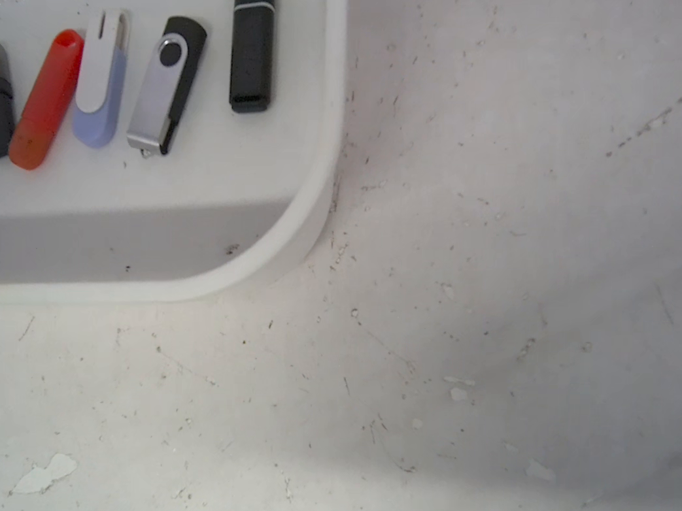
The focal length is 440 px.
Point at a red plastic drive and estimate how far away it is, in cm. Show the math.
Location: (51, 95)
Edges: (20, 166), (78, 33)
Span in pixels = sqrt((78 - 20)^2 + (166 - 33)^2) = 145 px
Real span: about 6.5 cm
Distance from the camera = focal length * real span / span in pixels = 440 * 6.5 / 145 = 19.7 cm
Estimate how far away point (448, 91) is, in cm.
17.6
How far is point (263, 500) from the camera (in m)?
0.177
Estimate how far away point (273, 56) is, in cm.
19.2
